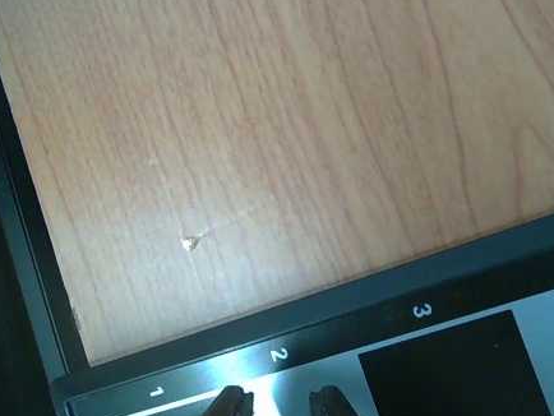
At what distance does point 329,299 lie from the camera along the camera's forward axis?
0.10 metres

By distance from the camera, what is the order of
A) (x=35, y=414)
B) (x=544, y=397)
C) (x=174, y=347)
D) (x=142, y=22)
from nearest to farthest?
(x=544, y=397) < (x=174, y=347) < (x=142, y=22) < (x=35, y=414)

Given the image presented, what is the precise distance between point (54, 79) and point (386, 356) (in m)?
0.12

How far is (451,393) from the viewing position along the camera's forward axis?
0.317ft

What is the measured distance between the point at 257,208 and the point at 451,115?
0.166 feet

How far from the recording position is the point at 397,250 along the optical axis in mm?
116

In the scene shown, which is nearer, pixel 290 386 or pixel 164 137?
pixel 290 386

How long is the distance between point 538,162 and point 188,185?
0.273 ft

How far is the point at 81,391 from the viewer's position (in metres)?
0.12

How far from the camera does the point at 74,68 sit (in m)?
0.14

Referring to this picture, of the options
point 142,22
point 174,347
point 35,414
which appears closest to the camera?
point 174,347

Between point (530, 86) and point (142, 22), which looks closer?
point (530, 86)

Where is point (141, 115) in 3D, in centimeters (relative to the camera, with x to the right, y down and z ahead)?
(-3.6, -2.5, 13.6)

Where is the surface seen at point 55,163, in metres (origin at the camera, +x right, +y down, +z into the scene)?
(-0.063, -0.012, 0.142)

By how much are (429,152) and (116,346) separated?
0.10 metres

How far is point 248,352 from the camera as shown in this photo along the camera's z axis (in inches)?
4.26

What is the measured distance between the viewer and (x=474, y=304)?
9.6 cm

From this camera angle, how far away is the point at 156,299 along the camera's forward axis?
0.13m

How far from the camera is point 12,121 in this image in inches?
6.92

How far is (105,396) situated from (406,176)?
8.8 cm

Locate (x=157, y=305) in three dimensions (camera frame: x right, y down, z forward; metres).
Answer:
(-0.032, 0.026, 0.132)

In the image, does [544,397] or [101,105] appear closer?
[544,397]

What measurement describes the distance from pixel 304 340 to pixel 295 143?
0.05m
